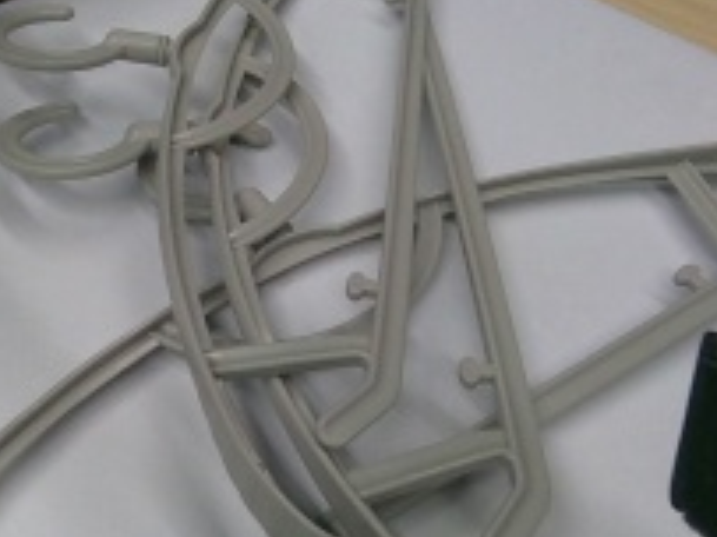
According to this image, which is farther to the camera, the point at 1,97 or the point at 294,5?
the point at 294,5

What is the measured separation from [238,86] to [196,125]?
3.1 cm

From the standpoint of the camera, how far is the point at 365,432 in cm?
25.2

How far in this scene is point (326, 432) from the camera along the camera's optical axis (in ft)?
0.816

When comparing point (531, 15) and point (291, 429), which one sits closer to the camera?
point (291, 429)

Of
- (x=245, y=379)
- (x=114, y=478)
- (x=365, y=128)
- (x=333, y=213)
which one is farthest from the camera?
(x=365, y=128)

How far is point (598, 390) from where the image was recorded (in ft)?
0.897

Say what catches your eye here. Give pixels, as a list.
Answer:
- hangers [330, 294]

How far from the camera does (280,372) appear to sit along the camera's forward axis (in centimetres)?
26.1

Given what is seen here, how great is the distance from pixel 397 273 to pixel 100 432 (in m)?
0.123

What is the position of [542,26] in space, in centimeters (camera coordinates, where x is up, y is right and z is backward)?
(12.3, 9.0, -41.4)

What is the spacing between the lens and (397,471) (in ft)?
0.795

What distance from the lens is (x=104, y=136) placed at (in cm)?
33.0

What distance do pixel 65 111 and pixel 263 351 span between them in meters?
0.156

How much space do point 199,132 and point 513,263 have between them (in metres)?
0.133

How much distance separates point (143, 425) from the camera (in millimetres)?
243

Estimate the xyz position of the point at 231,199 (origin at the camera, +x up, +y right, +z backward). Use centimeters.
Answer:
(2.7, -5.1, -30.2)

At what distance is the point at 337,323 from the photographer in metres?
0.279
